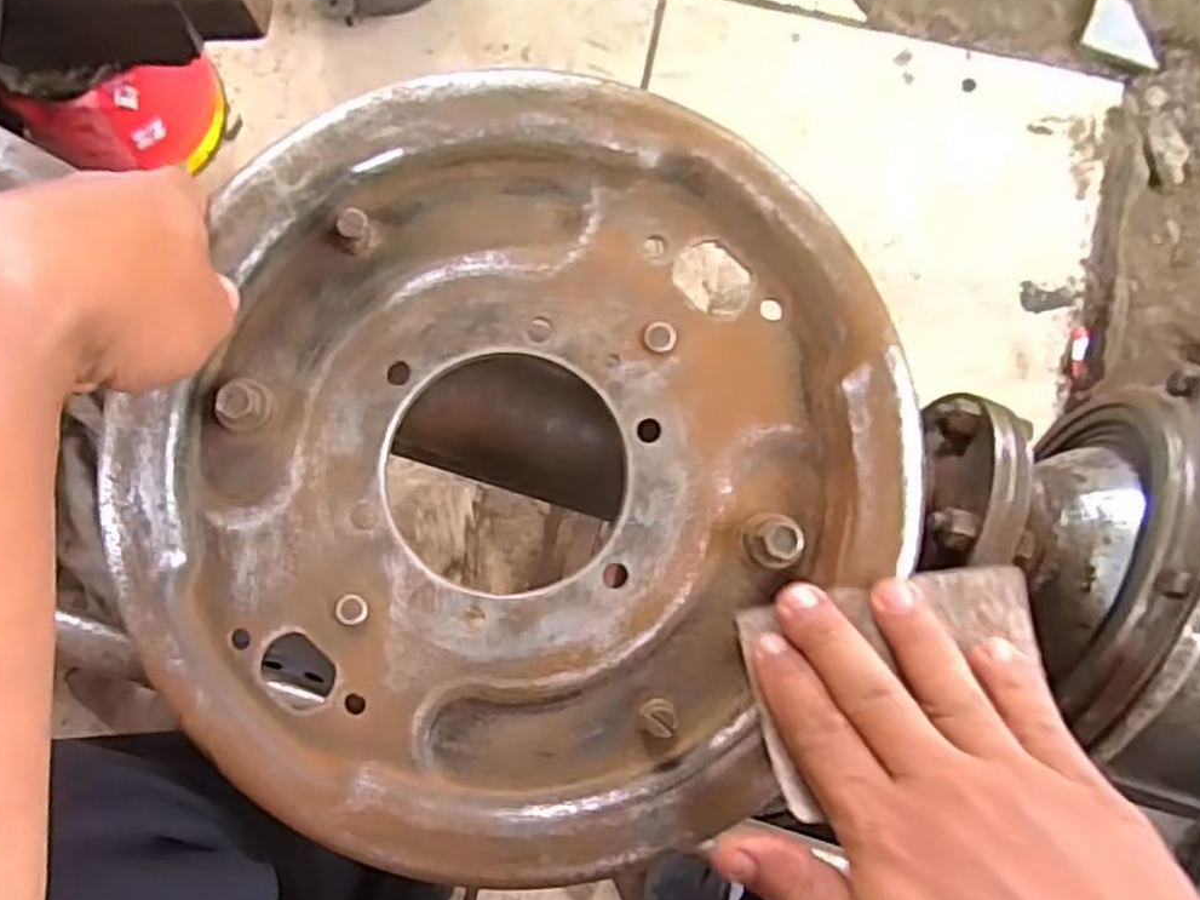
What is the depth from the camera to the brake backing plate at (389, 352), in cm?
32.1
